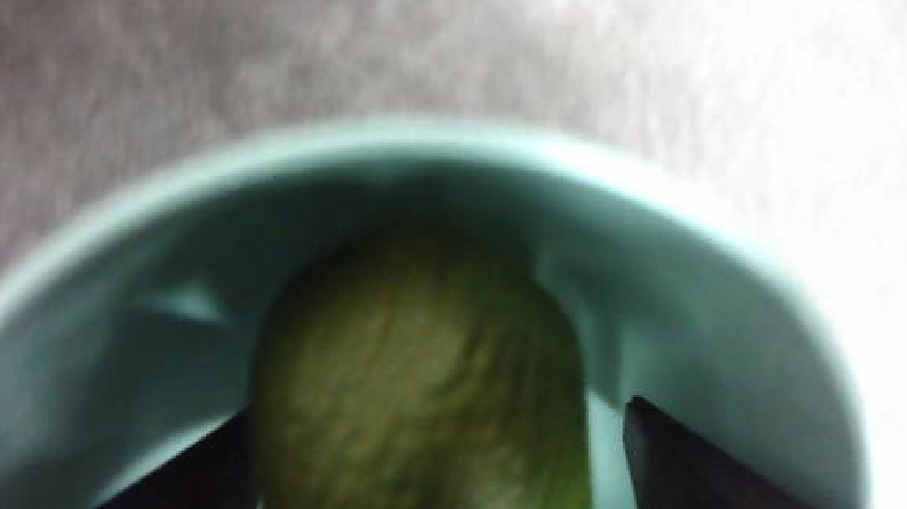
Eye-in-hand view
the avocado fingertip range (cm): 3.8
